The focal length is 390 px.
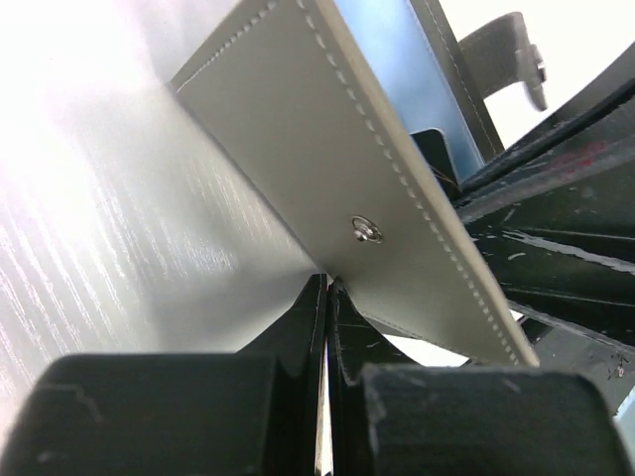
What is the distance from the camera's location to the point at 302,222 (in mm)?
128

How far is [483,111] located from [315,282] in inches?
5.07

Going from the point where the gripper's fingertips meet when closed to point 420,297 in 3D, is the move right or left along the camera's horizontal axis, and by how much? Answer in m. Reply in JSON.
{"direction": "right", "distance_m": 0.026}

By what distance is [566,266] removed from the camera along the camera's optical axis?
98 millimetres

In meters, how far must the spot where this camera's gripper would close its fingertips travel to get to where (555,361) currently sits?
0.202

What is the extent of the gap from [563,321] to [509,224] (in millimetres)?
32

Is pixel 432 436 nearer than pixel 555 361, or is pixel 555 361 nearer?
pixel 432 436

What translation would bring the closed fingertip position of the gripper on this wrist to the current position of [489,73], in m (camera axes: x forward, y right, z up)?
(0.046, 0.084, 0.103)

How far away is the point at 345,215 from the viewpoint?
0.102 metres

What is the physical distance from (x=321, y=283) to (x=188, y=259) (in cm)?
4.5

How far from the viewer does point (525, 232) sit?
97 millimetres

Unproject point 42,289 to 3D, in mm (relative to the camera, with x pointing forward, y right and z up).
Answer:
(103, -76, -14)

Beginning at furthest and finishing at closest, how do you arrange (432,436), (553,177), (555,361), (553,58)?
(555,361) → (553,58) → (553,177) → (432,436)

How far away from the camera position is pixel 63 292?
106 mm

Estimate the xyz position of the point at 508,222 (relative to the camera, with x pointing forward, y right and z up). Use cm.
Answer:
(9.7, 4.7, 0.4)

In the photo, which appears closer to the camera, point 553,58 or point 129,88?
point 129,88

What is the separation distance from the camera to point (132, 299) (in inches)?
4.57

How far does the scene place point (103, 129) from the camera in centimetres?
10.8

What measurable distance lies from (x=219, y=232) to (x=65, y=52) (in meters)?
0.064

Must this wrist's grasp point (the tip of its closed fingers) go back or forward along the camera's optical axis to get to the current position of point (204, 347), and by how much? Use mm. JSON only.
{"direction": "back", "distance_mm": 20}

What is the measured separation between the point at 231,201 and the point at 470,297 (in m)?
0.081

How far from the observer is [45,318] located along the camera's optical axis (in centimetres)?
10.4

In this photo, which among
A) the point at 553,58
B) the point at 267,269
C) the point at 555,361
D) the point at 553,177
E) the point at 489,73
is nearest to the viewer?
the point at 553,177

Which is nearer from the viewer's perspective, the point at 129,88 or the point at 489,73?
the point at 129,88

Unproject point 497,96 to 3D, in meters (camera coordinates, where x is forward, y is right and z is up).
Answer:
(0.201, 0.091, 0.074)

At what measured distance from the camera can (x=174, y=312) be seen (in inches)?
4.85

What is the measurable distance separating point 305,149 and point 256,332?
7.6 cm
